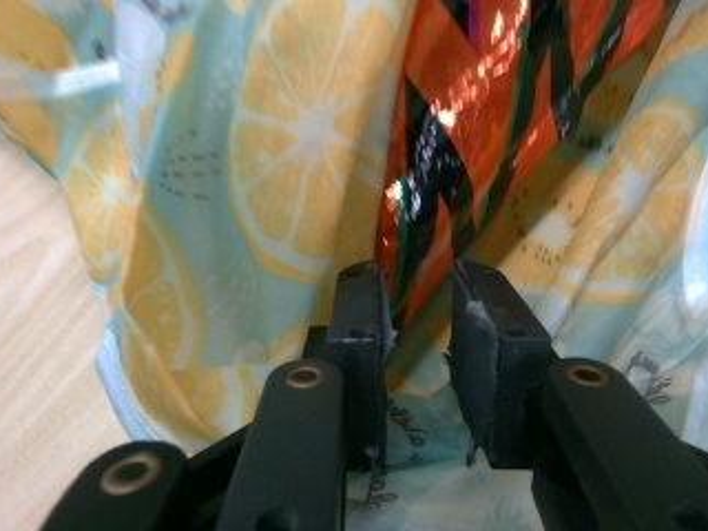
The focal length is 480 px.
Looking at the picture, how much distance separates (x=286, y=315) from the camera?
10.0cm

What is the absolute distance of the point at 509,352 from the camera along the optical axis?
0.241 feet

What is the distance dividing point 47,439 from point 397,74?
167mm

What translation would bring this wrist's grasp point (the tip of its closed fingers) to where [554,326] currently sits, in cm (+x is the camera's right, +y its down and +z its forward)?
(4.0, 0.9, 1.8)

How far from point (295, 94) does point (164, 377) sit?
2.67 inches

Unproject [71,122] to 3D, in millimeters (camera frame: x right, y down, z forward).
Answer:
(-97, -49, 170)

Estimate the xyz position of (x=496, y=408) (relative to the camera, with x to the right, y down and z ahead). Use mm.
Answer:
(23, 23, 76)

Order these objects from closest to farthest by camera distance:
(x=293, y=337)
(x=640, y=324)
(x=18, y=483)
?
(x=293, y=337) → (x=640, y=324) → (x=18, y=483)

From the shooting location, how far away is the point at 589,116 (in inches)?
6.17

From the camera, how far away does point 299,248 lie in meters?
0.10

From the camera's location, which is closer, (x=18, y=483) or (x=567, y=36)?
(x=567, y=36)

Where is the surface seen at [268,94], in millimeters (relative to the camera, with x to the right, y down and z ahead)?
(-20, -40, 112)

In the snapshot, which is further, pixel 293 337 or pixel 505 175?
pixel 505 175

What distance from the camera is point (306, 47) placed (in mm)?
109

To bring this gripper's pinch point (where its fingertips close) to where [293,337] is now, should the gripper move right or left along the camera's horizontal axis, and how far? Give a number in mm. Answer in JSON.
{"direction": "left", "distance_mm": 28}

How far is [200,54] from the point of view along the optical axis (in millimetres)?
112

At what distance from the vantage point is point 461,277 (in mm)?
97

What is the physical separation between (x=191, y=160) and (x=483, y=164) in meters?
0.07

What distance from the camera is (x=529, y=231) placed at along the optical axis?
0.15 m

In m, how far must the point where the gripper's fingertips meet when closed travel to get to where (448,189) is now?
0.03

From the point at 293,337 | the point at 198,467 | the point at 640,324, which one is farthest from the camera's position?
the point at 640,324

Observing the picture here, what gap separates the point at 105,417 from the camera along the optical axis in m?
0.17

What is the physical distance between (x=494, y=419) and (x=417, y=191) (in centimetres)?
6.2

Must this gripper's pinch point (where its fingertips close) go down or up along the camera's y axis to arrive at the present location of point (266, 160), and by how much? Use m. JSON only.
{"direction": "up", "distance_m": 0.032}

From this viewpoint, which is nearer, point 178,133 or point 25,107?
point 178,133

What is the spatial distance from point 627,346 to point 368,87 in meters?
0.10

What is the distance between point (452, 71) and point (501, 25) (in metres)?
0.02
